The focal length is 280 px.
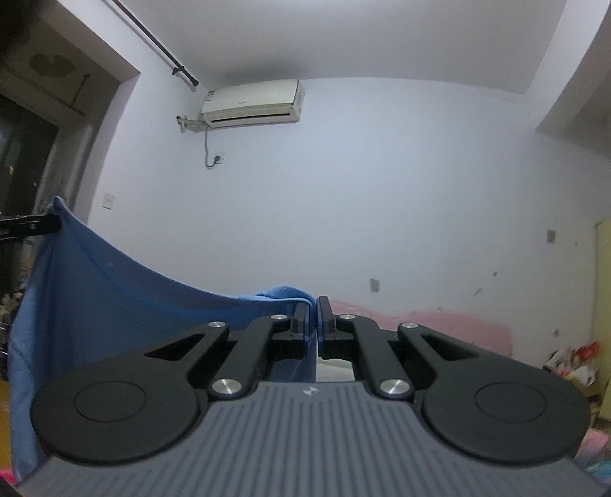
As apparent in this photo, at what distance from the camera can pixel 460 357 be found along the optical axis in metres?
0.07

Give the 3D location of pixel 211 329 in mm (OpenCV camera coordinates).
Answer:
(-33, 26, 88)

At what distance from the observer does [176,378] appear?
0.191ft

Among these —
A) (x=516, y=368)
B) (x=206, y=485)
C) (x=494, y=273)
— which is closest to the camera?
(x=206, y=485)

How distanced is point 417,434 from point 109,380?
70 millimetres

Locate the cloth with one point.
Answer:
[96,298]

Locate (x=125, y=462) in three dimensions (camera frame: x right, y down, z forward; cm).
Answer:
(-3.3, 3.8, 3.2)

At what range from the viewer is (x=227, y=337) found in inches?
3.47

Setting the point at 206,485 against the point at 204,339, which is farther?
the point at 204,339

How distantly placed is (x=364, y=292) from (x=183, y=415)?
5.131 ft

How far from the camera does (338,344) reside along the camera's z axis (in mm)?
95

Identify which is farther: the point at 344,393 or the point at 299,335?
the point at 299,335

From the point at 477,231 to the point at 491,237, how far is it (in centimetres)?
9.6

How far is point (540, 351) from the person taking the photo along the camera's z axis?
1.22m

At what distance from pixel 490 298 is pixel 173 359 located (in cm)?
170.7

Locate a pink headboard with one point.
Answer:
[439, 325]

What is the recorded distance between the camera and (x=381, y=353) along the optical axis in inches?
2.93

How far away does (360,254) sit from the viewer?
1622 mm

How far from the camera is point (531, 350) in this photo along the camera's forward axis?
1240 millimetres
